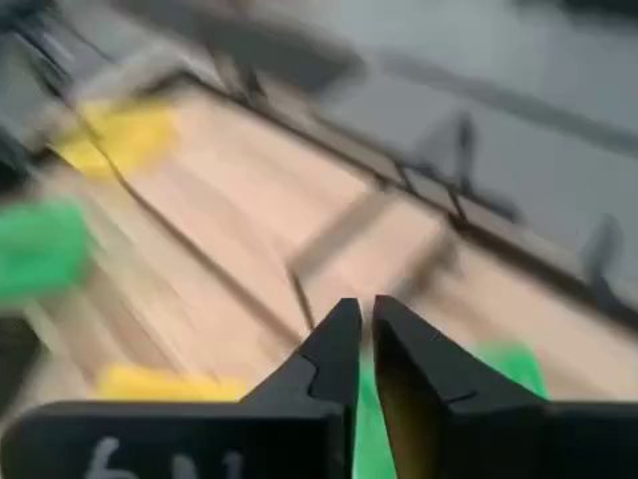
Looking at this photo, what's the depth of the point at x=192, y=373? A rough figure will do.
Maybe 44 centimeters.
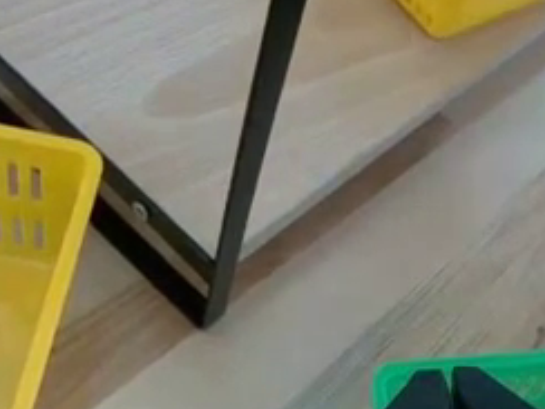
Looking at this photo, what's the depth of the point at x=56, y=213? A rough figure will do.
Maybe 26 centimeters.
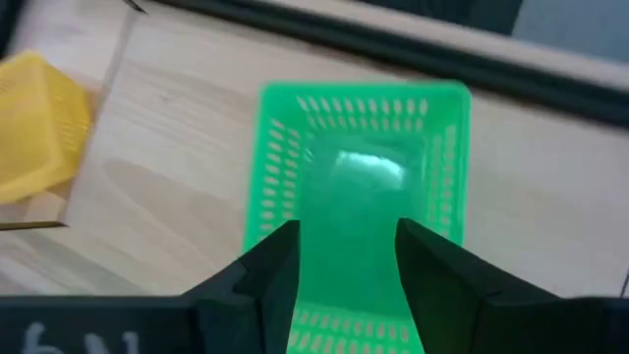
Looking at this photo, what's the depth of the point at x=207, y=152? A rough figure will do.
Maybe 25 centimeters.
